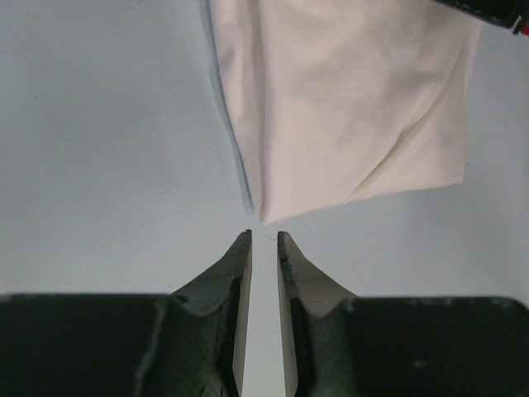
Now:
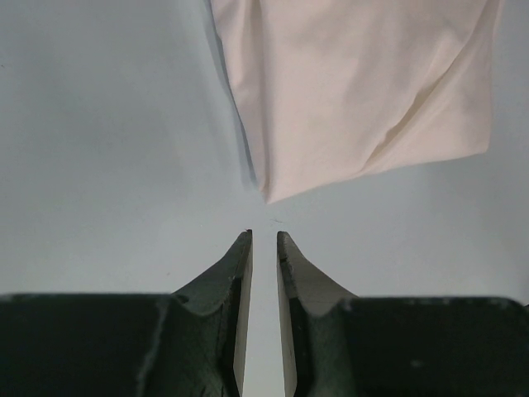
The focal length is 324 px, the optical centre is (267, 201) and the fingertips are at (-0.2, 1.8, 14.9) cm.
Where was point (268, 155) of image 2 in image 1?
[264, 182]
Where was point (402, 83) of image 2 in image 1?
[387, 124]
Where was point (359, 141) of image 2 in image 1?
[347, 172]
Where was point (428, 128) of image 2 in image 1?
[409, 162]
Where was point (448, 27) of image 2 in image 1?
[426, 81]
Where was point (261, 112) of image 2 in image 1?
[258, 145]
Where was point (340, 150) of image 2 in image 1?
[331, 180]
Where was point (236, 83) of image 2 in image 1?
[236, 118]
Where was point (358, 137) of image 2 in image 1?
[347, 169]
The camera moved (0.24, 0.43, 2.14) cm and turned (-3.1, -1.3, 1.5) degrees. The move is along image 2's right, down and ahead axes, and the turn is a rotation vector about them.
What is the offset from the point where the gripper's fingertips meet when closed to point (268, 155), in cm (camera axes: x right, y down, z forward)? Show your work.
In image 1: (264, 182)
Lens distortion: small, but the shift is too small to rely on once the turn is undone
Depth by eye ~ 19.6 cm
Right of the camera = (x - centre x) * depth / focal length = (268 - 267) * 19.6 / 324 = 0.1 cm
Down from the camera = (y - centre y) * depth / focal length = (155 - 201) * 19.6 / 324 = -2.8 cm
Offset = (right, down, depth) - fingertips = (0.1, -2.8, 19.6) - (-0.2, 1.8, 14.9) = (0.3, -4.6, 4.7) cm
Is that point where the fingertips would close? no
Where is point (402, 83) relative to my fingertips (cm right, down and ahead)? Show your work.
In image 1: (387, 124)
Lens distortion: small
Corrected for the turn = (387, 124) rotated by (3.1, 1.3, -1.5) degrees = (395, 101)
Shift in y = 101 - 83 = 18 px
Pixels from centre = 101 - 201 = -100 px
Depth = (focal length * move down - pixels from centre * move ahead) / shift = (324 * 0.43 - (-100) * 2.14) / 18 = (139.32 - (-214)) / 18 = 353.32 / 18 = 19.6 cm
Right of the camera = (x - centre x) * depth / focal length = (402 - 267) * 19.6 / 324 = 8.2 cm
Down from the camera = (y - centre y) * depth / focal length = (83 - 201) * 19.6 / 324 = -7.1 cm
Offset = (right, down, depth) - fingertips = (8.2, -7.1, 19.6) - (-0.2, 1.8, 14.9) = (8.4, -8.9, 4.7) cm
Is that point where the fingertips would close? no
